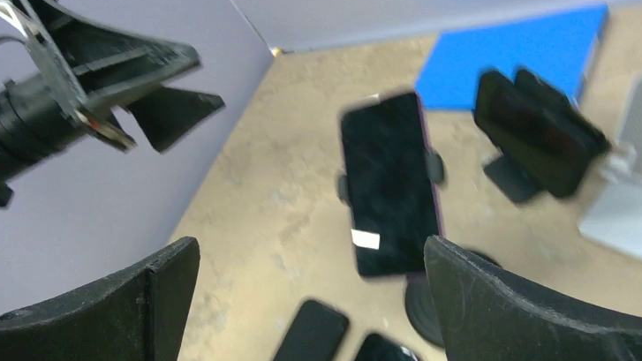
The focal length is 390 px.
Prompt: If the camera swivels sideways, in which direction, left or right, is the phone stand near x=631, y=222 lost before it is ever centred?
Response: left

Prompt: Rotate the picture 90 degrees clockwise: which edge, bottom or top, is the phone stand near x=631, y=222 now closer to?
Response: bottom

